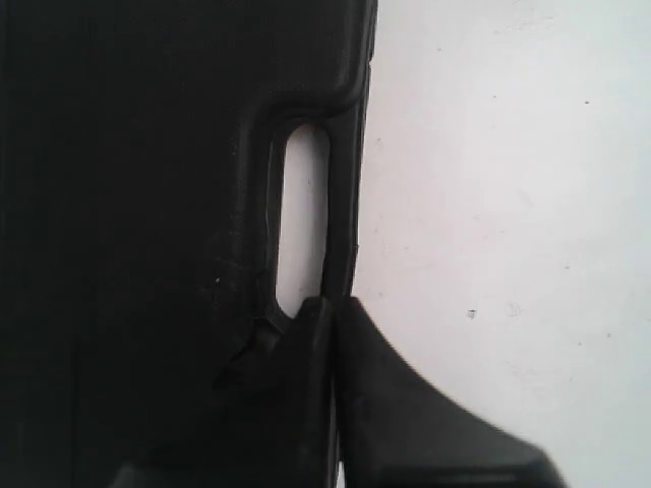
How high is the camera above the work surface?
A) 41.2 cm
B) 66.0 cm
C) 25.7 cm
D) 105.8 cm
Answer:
C)
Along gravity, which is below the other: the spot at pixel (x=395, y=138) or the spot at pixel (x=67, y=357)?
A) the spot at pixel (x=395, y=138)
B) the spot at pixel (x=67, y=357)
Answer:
A)
